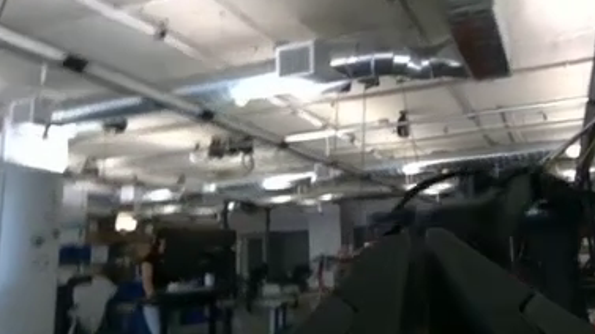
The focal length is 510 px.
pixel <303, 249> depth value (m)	5.2
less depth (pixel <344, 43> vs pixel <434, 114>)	pixel <344, 43>
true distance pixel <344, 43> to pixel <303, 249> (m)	2.2
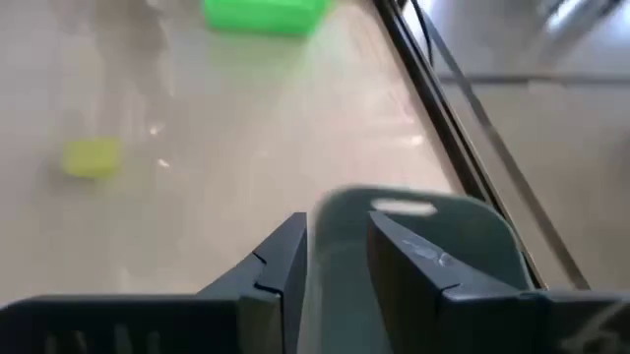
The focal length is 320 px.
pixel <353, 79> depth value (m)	0.4
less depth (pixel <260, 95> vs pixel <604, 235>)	pixel <260, 95>
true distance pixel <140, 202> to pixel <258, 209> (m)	0.1
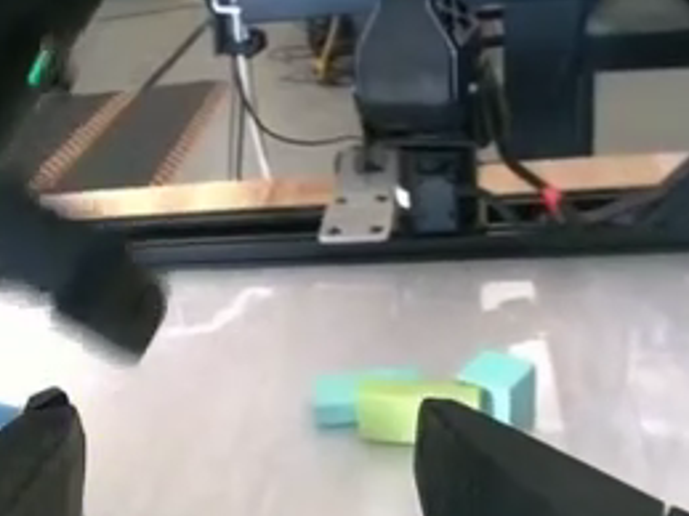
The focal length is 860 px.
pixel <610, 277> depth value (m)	0.6
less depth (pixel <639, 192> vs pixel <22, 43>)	pixel <22, 43>
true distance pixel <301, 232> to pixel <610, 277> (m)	0.2
